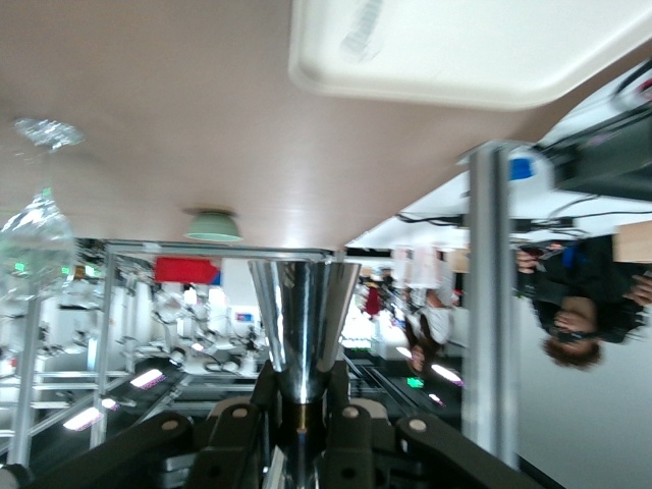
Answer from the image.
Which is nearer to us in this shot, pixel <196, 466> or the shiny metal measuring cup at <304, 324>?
The closer one is pixel <196, 466>.
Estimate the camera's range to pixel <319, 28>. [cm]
Close to 26.3 centimeters.
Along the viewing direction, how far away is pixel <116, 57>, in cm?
Approximately 30.9 centimeters.
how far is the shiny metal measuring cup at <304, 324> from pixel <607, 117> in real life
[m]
About 0.411 meters.
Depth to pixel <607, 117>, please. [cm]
Approximately 38.5 centimeters.
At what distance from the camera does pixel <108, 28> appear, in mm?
Close to 273 millimeters.
